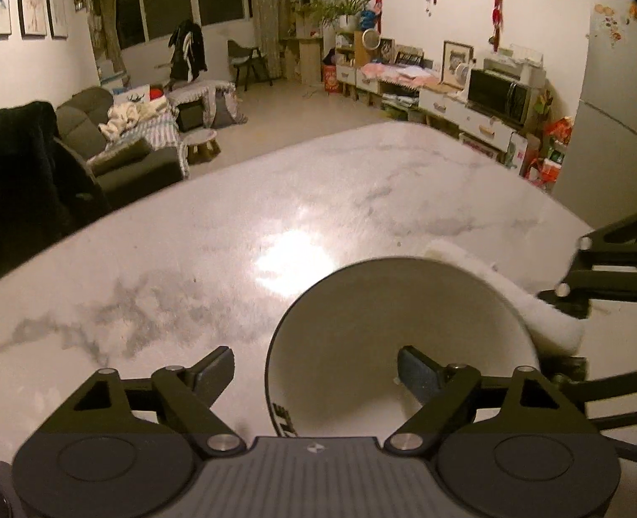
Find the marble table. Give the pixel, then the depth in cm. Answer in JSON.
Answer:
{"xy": [198, 259], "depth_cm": 25.8}

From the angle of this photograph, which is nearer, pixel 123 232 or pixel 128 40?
pixel 123 232

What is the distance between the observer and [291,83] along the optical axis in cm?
382.5

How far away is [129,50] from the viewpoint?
3.053 m

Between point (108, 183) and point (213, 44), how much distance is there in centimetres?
399.4

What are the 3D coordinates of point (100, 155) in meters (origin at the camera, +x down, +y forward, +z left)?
(-0.404, 0.916, 0.821)

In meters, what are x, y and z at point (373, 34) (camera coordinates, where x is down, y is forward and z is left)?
(-2.223, 2.448, -0.542)

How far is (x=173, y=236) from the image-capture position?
283 millimetres

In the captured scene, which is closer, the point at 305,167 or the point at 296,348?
the point at 296,348

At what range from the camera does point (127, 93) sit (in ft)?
7.517

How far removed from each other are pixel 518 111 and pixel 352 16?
2.034 m

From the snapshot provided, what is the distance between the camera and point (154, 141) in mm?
1608

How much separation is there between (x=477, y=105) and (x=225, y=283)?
2.145 m

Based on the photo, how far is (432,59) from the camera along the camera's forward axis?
6.946ft

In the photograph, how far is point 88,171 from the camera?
0.712 m

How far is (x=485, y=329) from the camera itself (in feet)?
0.398

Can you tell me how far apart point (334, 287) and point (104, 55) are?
4.921 m

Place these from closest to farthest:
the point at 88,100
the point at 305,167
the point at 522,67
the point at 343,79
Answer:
the point at 305,167, the point at 522,67, the point at 88,100, the point at 343,79

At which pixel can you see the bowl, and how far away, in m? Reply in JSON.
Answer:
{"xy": [358, 330], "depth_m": 0.124}
